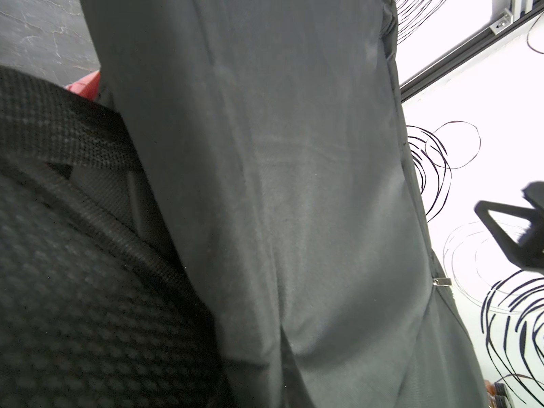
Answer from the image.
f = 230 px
Operator: What's the distance to the point at column 7, row 122 from the camera position? No need to be exact.
Robot: Depth: 5 cm.
Operator: Compute the depth of the point at column 394, row 267 in camera coordinates. No need to be exact.
Robot: Roughly 16 cm from the viewpoint.
Operator: Please compute the straight-line distance between the point at column 394, row 267 and the point at column 482, row 362. No need to be exact.
Robot: roughly 66 cm
Operator: Does the point at column 117, row 223 sit beyond the 9 cm mark from the camera? Answer yes or no.
Robot: No
